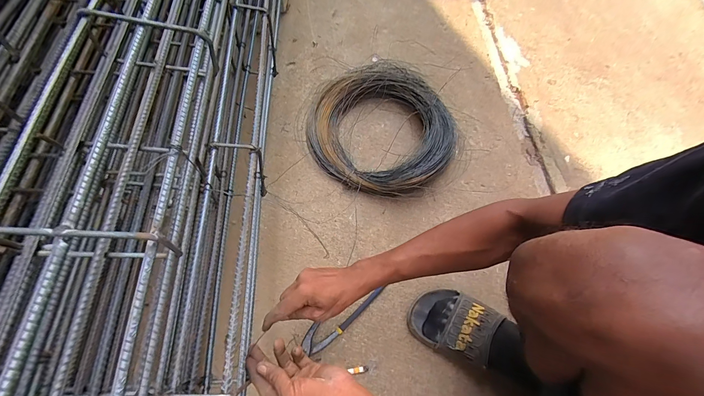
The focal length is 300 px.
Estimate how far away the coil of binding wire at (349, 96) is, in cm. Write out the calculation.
Endpoints: (305, 133), (458, 133)
Physical size ≈ 35.2 cm
Size in pixels = 458 - 305 = 153 px
Depth = focal length × physical size / size in pixels = 300 × 35.2 / 153 = 69.0 cm
